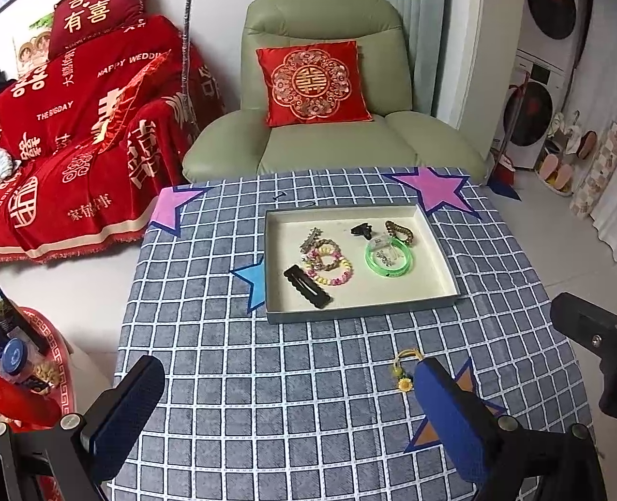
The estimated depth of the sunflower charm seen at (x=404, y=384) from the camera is 34 centimetres.
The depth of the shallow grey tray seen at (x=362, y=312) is 41 centimetres.
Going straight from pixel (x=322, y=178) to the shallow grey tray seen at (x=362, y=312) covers 34 centimetres.
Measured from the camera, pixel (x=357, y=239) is 52 centimetres away.
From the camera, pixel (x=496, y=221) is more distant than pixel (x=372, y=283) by 12 centimetres.
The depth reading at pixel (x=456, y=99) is 114 centimetres.
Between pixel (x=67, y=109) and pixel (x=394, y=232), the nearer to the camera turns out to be pixel (x=394, y=232).
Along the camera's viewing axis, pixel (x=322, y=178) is 65 centimetres out.
